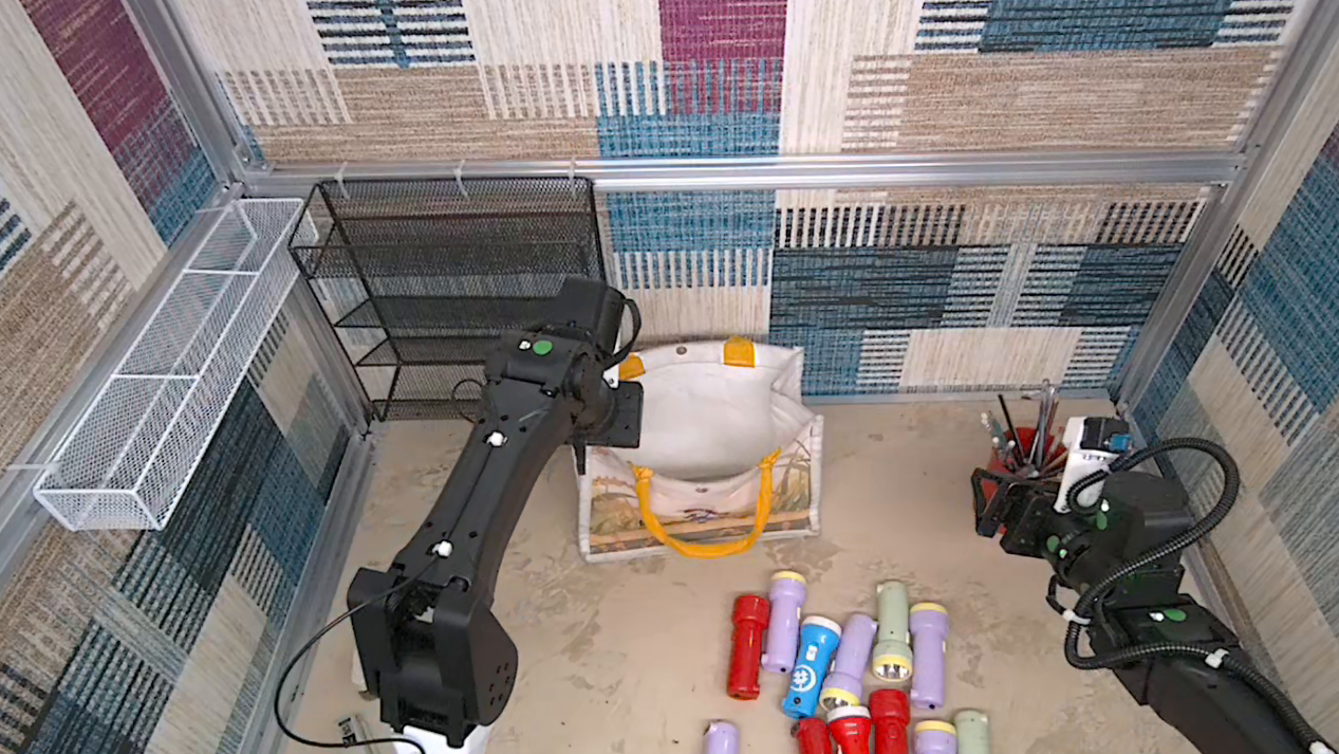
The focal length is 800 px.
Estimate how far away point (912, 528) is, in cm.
108.2
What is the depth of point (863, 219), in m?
1.043
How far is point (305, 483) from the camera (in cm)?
112.8
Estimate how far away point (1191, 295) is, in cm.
109.5
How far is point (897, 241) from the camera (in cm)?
107.4
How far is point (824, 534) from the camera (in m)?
1.084
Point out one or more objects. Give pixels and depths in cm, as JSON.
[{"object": "purple flashlight", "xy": [929, 621], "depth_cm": 95.3}, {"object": "purple flashlight", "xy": [937, 753], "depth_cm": 86.2}, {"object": "purple flashlight", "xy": [786, 588], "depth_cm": 98.9}, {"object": "blue flashlight", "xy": [816, 655], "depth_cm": 92.6}, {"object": "purple flashlight", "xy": [843, 685], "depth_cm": 90.2}, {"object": "white wire mesh basket", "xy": [223, 300], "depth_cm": 87.0}]
